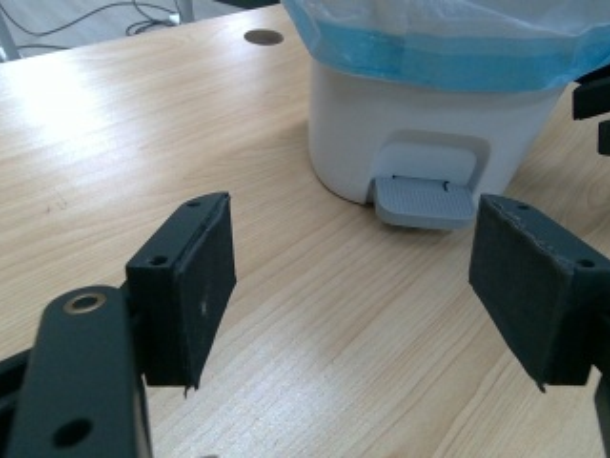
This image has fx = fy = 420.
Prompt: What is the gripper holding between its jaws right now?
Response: Nothing, the jaws are empty.

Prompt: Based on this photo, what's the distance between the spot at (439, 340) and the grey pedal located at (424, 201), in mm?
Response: Approx. 94 millimetres.

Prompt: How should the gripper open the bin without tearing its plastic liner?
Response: Press down gently on the pedal at the front and keep clear of the liner.

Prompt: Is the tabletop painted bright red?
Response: No, it's light wood.

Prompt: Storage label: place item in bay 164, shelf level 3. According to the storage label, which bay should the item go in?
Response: Bay 164

